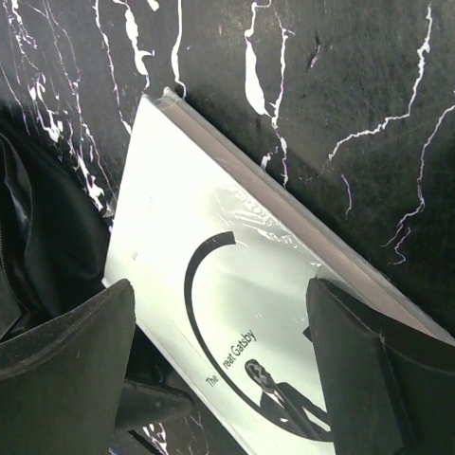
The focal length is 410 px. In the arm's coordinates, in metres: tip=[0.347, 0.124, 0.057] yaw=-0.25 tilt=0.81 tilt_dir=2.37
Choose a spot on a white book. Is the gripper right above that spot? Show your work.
White book: at (220, 250)
Where the gripper would land: (253, 250)
Gap right in the picture ≈ -0.019 m
Gap up in the picture ≈ -0.008 m
Picture right, in the arm's axes = (cos(yaw), sin(yaw)) = (cos(-0.25), sin(-0.25)) = (0.969, -0.247)
Picture up, in the arm's axes = (-sin(yaw), cos(yaw)) = (0.247, 0.969)
Move = gap right × picture right + gap up × picture up = -0.019 × (0.969, -0.247) + (-0.008) × (0.247, 0.969) = (-0.020, -0.003) m
Target = tip + move = (0.347, 0.124) + (-0.020, -0.003) = (0.327, 0.121) m
Distance to move = √((-0.020)² + (-0.003)²) = 0.02022 m
Lined up (within 0.02 m)? 0.02022 ≥ 0.02, so no
